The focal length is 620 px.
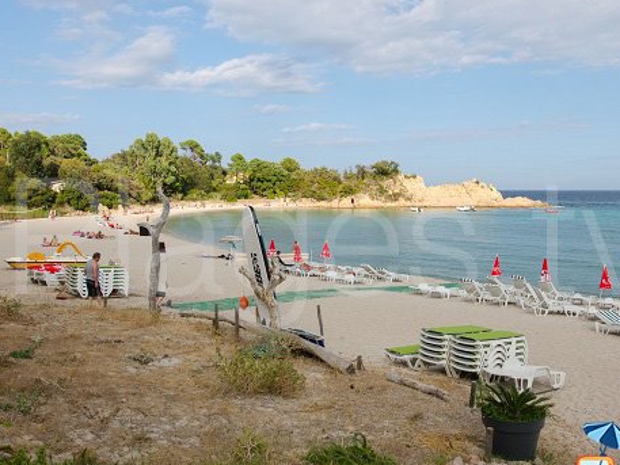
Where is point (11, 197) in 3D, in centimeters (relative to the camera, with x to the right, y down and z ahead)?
(-2856, -339, 6002)

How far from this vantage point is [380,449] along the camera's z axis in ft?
19.1

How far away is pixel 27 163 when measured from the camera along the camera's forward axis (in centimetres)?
6807

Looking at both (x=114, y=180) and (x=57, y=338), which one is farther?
(x=114, y=180)

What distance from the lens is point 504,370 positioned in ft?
29.1

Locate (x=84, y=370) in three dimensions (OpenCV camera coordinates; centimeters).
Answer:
(-286, 176, 798)

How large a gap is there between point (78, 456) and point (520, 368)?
20.5ft

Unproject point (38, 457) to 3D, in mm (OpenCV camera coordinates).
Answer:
(-2041, 1695, 4756)

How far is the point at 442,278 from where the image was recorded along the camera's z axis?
26338 millimetres

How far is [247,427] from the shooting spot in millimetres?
6151

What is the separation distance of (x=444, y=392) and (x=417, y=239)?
44.8 meters

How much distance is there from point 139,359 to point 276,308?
246 centimetres

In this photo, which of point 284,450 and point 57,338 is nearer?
point 284,450

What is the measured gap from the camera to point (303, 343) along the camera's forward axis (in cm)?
941

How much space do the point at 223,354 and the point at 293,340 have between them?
109 cm

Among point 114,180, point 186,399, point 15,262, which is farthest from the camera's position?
point 114,180

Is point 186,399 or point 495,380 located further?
point 495,380

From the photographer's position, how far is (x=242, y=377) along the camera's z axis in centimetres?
757

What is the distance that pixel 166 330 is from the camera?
1118 centimetres

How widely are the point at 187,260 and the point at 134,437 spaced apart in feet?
76.8

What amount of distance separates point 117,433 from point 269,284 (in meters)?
4.56

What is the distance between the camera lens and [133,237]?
4223cm

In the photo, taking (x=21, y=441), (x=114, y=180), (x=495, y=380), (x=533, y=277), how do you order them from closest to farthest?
(x=21, y=441)
(x=495, y=380)
(x=533, y=277)
(x=114, y=180)
